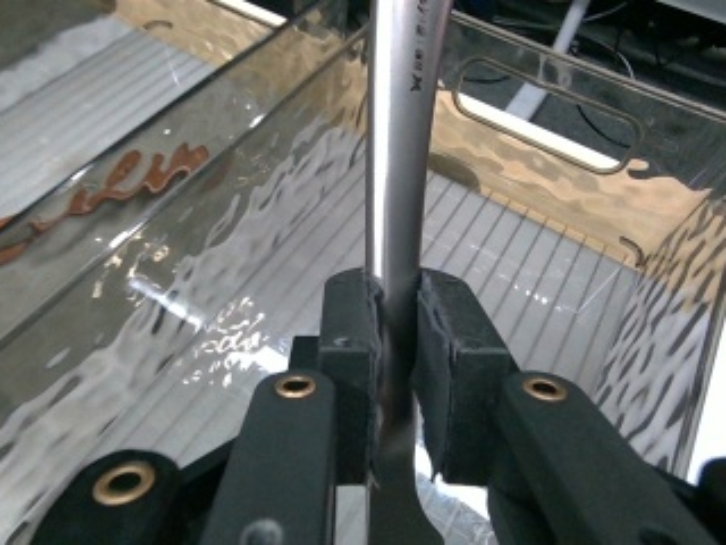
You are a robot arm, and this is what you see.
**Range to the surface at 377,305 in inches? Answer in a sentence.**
From where the picture was taken, the surface at 377,305 is about 3.5 inches away.

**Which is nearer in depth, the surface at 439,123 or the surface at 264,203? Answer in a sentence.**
Comparing how far the surface at 439,123 and the surface at 264,203 are from the camera, the nearer is the surface at 264,203.

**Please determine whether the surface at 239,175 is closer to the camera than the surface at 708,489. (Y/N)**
N

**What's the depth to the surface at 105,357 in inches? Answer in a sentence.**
The surface at 105,357 appears at a camera distance of 6.4 inches.

